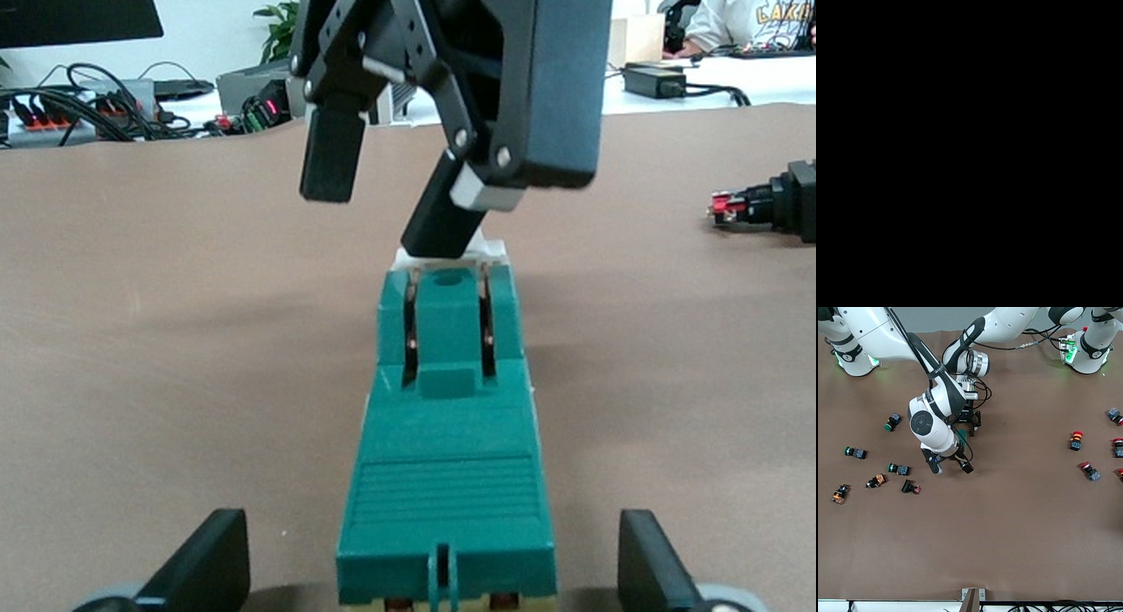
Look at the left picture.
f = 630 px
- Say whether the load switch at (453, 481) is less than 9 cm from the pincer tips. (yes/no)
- yes
